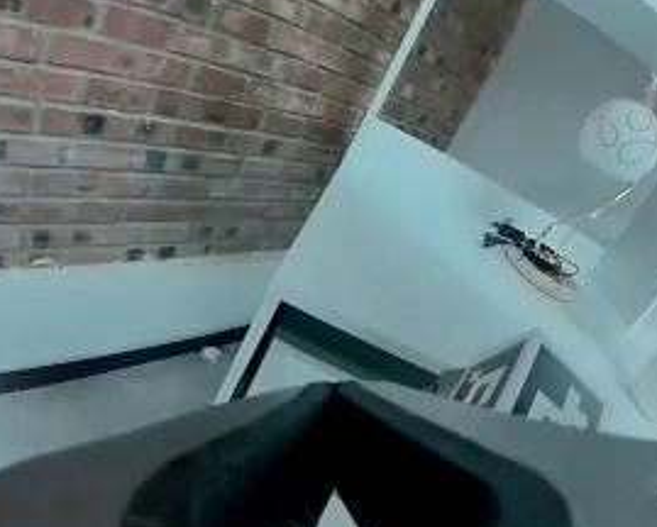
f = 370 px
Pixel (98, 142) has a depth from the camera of 56.4 cm.
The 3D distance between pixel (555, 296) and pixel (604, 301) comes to 29.2 cm.
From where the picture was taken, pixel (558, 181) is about 114.9 cm away.
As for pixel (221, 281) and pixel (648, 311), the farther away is pixel (221, 281).
